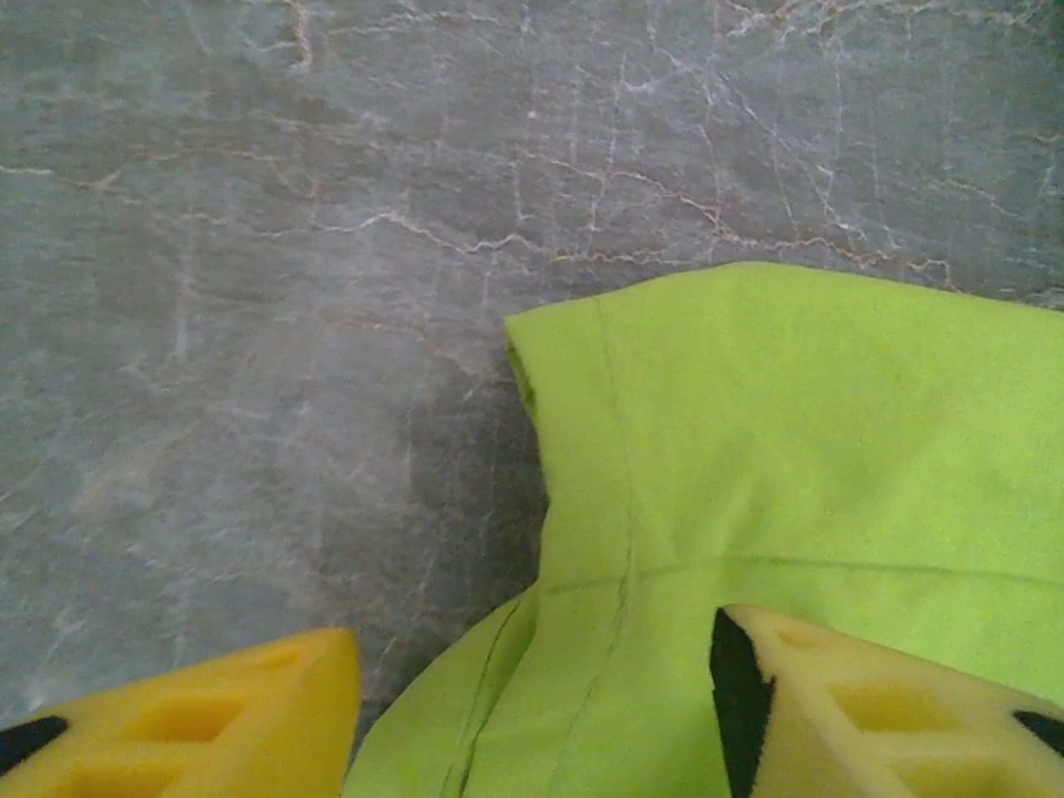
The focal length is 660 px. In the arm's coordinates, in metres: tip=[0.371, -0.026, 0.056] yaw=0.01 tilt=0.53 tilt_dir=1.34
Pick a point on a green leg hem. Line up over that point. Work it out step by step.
Green leg hem: at (574, 499)
Going straight down, the gripper lands at: (508, 588)
Error right in the picture: about 0.010 m
Error up in the picture: about 0.019 m
Picture right, in the arm's axes = (cos(yaw), sin(yaw)) = (cos(0.01), sin(0.01)) = (1.000, 0.010)
Picture up, in the arm's axes = (-sin(yaw), cos(yaw)) = (-0.010, 1.000)
Move = error right * picture right + error up * picture up = 0.010 * (1.000, 0.010) + 0.019 * (-0.010, 1.000) = (0.010, 0.019) m
Goal = tip + move = (0.371, -0.026) + (0.010, 0.019) = (0.381, -0.007) m
Length of the move = sqrt(0.010^2 + 0.019^2) = 0.021 m
Already lined up (within 0.02 m)? 0.021 >= 0.02, so no
